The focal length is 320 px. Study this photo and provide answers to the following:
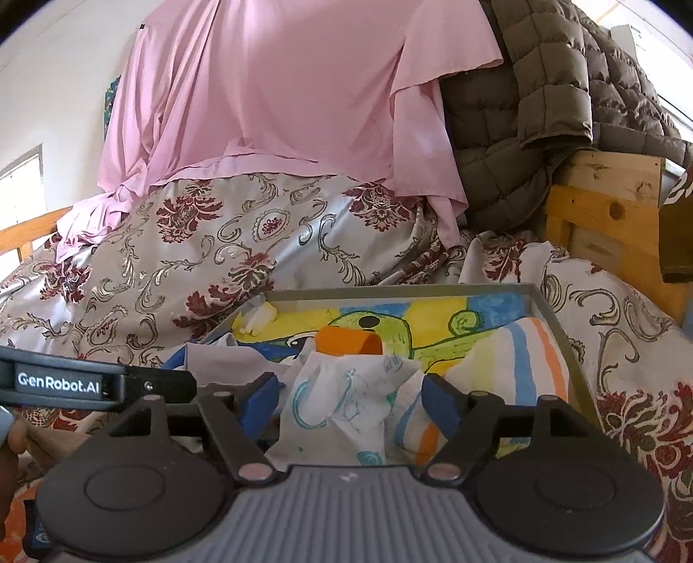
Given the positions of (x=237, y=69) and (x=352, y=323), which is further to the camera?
(x=237, y=69)

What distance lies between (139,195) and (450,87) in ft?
2.659

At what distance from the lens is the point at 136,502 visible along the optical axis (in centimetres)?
3.8

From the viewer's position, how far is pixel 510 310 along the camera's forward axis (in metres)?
0.320

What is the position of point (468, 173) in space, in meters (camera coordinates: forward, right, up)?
(0.526, 0.215, 0.230)

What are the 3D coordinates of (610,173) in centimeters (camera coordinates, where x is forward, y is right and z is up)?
(32.4, 37.7, 18.5)

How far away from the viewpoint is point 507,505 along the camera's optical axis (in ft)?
0.138

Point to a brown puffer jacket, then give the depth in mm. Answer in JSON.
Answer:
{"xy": [532, 100], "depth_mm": 364}

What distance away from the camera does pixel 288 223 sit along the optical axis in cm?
48.8

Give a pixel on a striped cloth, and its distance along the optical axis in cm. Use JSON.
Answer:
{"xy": [515, 359], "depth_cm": 14.8}

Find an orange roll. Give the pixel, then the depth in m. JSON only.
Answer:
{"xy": [351, 341], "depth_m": 0.226}

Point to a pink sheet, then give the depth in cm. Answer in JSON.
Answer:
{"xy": [277, 95], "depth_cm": 74.8}

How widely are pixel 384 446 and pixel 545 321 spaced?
0.217 m

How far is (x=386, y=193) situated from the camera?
57.0 cm

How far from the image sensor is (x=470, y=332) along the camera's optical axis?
0.315m

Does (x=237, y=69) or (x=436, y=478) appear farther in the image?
(x=237, y=69)

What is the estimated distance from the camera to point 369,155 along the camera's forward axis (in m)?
0.778

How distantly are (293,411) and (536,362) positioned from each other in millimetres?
129

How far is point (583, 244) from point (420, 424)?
17.05 inches

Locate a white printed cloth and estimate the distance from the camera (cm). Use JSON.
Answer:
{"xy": [346, 398], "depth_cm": 15.6}

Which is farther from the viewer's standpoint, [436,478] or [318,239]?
[318,239]

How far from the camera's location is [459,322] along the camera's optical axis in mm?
330
